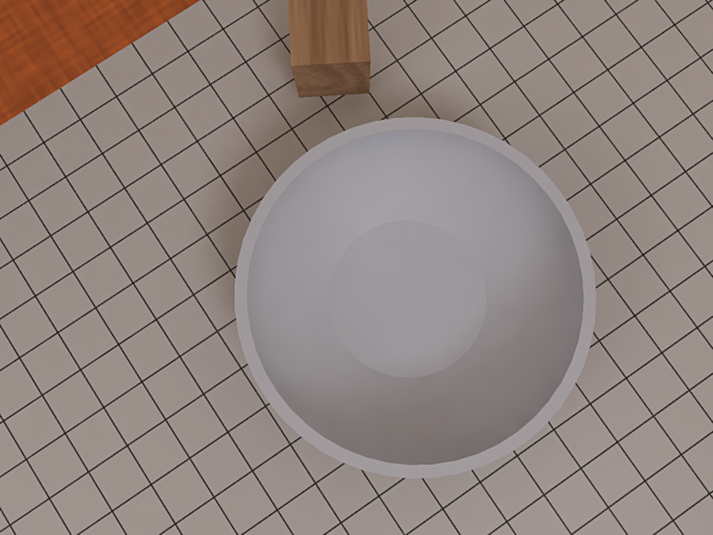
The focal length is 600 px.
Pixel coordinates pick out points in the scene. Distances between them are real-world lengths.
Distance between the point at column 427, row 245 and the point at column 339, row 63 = 9 cm
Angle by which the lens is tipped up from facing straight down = 7 degrees
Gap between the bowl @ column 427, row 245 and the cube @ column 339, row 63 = 3 cm
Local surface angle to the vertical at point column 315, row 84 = 0 degrees
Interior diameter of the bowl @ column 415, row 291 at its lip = 13 cm
